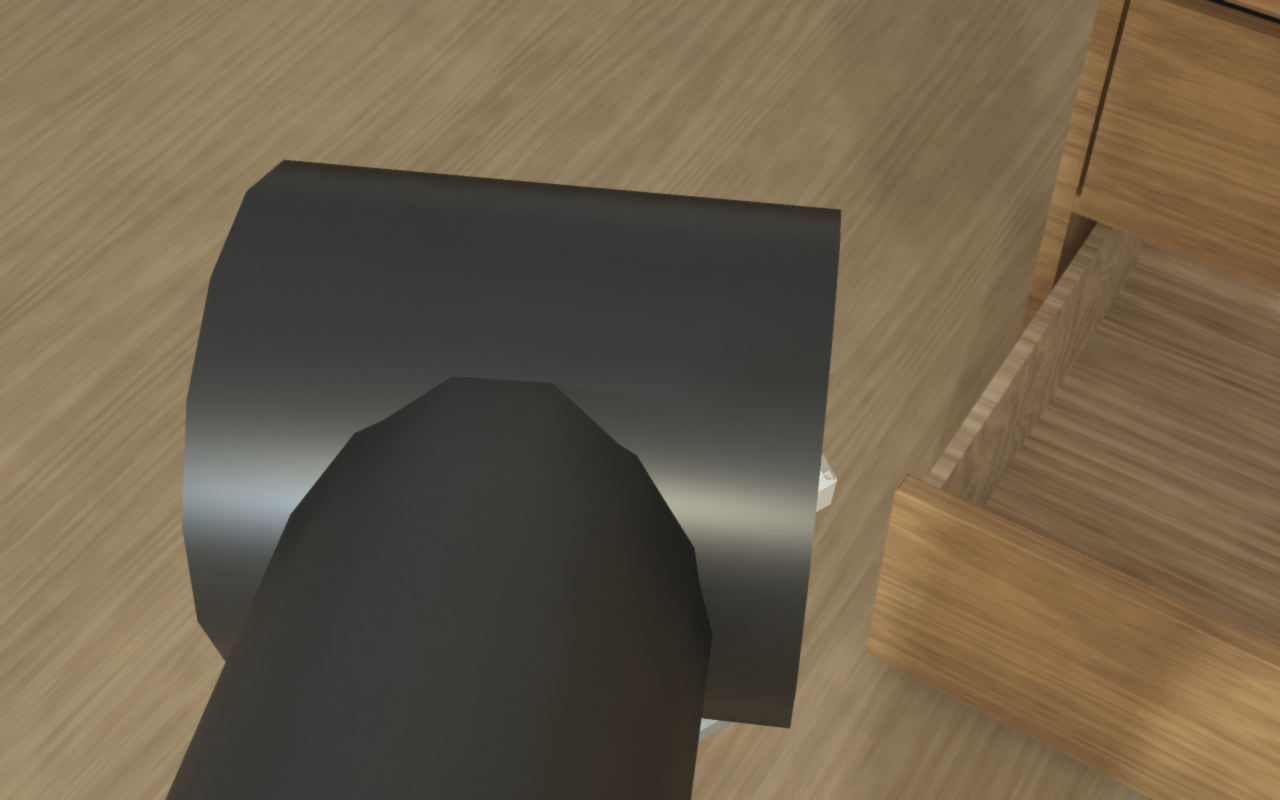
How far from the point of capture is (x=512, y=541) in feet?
0.801

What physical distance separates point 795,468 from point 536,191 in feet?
0.242

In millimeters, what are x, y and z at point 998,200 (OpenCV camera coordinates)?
(219, -122, 1055)

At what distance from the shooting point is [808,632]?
0.843 m

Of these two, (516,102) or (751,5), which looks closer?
(516,102)

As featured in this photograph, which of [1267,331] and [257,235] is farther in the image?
[1267,331]

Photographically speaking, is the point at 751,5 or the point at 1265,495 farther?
the point at 751,5

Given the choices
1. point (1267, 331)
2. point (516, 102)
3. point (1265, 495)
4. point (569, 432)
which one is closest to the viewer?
point (569, 432)

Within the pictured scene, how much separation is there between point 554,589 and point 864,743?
0.588 m

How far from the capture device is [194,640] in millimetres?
839

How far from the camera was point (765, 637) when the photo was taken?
0.912 ft

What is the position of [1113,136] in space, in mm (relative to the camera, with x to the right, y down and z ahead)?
(215, -120, 786)

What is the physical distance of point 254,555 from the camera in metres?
0.282

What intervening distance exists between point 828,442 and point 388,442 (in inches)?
26.48

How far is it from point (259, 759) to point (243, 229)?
105 mm

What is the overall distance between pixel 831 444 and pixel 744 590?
0.657m

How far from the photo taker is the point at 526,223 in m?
0.290

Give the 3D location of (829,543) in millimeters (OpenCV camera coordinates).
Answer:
(97, 73, 880)

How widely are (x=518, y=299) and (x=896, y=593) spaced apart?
20.66 inches

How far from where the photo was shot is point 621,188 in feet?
3.482

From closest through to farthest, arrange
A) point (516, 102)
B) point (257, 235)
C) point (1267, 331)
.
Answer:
point (257, 235), point (1267, 331), point (516, 102)

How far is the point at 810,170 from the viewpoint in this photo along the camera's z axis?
107.3 centimetres

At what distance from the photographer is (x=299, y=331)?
278mm
